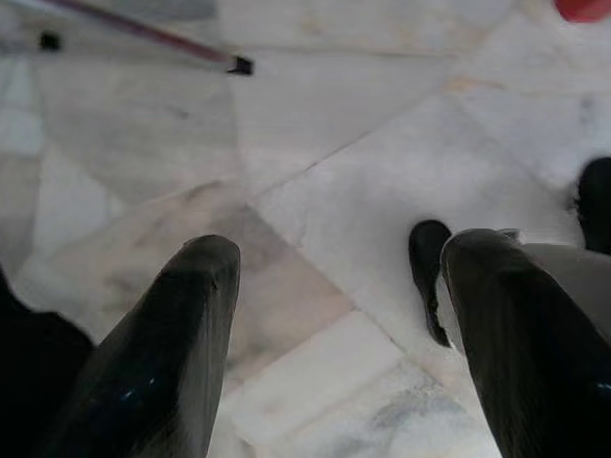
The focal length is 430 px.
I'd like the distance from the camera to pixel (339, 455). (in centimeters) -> approximately 68 cm
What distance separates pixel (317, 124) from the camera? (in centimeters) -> approximately 63 cm
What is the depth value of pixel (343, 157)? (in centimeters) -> approximately 63 cm
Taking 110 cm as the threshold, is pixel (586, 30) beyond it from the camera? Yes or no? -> no
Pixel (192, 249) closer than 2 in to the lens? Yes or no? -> no
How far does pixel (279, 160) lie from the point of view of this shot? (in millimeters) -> approximately 638 mm
